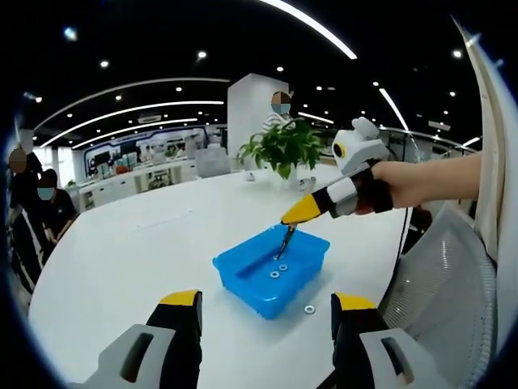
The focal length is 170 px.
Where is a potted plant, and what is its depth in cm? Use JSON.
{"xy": [286, 146], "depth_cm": 67.1}
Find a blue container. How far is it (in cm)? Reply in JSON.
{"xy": [245, 267], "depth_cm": 29.3}
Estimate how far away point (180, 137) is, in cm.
443.3
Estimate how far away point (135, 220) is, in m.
0.496
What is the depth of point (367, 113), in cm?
374.9
